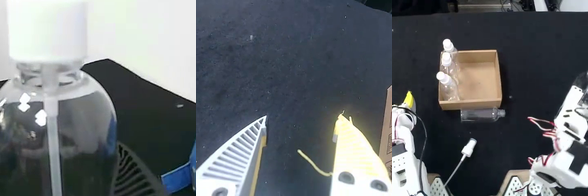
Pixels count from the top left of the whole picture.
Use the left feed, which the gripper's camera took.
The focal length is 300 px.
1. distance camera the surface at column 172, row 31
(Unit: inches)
The depth is 20.2 in.
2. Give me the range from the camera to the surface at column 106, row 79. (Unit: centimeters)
Roughly 52.3 cm.
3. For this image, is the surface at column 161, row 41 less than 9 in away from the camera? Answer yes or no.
no
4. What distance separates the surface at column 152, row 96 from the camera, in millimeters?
I'd estimate 488 mm.
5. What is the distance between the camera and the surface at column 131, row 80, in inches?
Around 21.0 in.
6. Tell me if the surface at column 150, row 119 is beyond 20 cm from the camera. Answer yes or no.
yes
